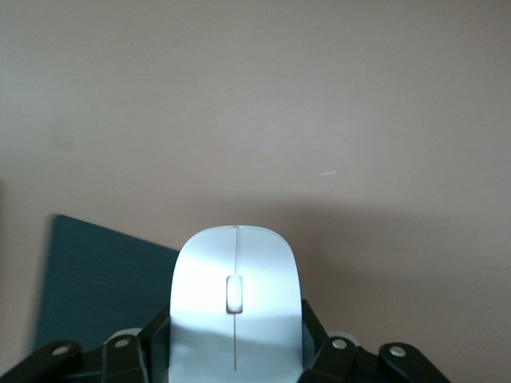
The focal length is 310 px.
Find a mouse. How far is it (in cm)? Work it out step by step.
Position in the image: (236, 297)
Edge pixels: (170, 304), (300, 304)
Apparent span = 300 - 170 = 130 px
Physical span ~ 5.7 cm
Depth = focal length * physical span / apparent span = 310 * 5.7 / 130 = 13.6 cm
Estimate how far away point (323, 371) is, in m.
0.09
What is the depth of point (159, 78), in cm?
28.4
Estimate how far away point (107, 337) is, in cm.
32.4
